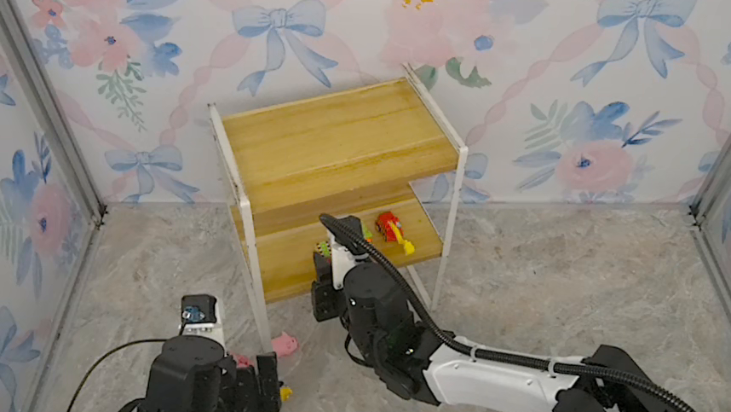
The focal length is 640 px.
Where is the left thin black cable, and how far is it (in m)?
(113, 350), 0.615 m
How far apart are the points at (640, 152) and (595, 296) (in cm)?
29.1
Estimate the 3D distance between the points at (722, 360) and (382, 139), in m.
0.664
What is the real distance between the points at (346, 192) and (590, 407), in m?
0.391
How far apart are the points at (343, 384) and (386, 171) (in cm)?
35.9
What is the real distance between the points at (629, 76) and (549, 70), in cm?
13.2
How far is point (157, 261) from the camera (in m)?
1.156
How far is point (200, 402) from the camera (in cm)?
55.9
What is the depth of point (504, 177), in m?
1.230
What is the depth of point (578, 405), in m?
0.541
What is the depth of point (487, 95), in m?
1.077
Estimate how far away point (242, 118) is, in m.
0.881
